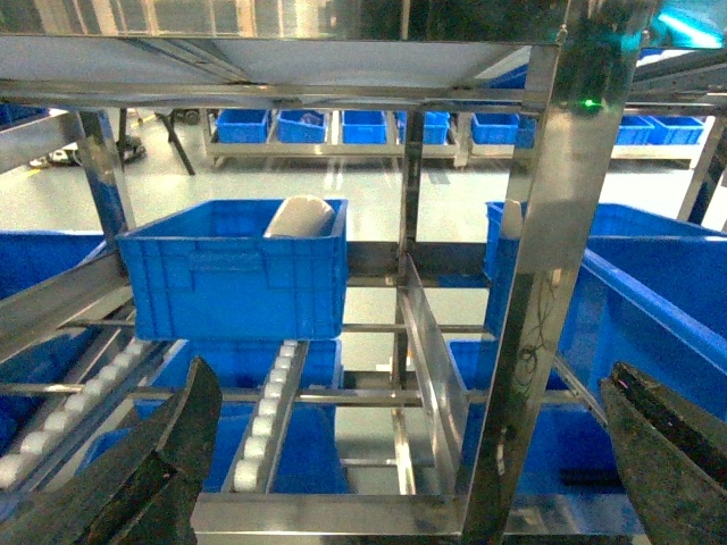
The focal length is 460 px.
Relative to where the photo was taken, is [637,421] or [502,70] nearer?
[637,421]

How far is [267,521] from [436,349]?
1.071 feet

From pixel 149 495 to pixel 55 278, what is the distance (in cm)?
94.9

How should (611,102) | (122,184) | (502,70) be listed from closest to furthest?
(611,102), (502,70), (122,184)

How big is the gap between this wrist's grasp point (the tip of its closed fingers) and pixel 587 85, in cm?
18.4

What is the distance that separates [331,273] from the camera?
665 millimetres

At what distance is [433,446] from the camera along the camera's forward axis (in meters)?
0.600

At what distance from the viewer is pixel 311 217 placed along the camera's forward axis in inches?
35.99

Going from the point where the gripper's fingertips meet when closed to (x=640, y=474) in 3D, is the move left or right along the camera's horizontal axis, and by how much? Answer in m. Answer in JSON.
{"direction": "right", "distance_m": 0.043}

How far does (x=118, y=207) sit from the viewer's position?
0.975 m

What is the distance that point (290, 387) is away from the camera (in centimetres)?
61.3

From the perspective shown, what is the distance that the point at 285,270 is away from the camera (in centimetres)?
65.5

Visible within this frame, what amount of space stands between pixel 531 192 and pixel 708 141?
100.4 centimetres

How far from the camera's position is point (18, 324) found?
753 millimetres

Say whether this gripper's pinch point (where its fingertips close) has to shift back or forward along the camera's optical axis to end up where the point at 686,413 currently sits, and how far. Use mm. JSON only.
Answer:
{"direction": "back", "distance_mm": 22}

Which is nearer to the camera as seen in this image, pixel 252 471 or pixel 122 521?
pixel 122 521

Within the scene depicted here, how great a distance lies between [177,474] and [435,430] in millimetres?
555

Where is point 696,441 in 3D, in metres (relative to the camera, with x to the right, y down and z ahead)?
(0.053, 0.026, 0.075)

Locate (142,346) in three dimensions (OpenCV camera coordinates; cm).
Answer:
(-35.0, 9.7, 68.9)

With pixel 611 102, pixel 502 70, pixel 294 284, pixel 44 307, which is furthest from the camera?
pixel 44 307

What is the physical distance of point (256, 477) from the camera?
17.69 inches

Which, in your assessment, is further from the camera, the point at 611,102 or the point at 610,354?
the point at 610,354

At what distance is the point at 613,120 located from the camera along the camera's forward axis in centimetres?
22.1

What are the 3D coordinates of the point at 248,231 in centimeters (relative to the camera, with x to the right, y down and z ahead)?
(-28.7, -11.8, 104.2)

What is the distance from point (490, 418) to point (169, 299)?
52.0 centimetres

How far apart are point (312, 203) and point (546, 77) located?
0.771 m

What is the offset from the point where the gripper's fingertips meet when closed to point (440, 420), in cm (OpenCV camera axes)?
(7.4, 15.1, 47.5)
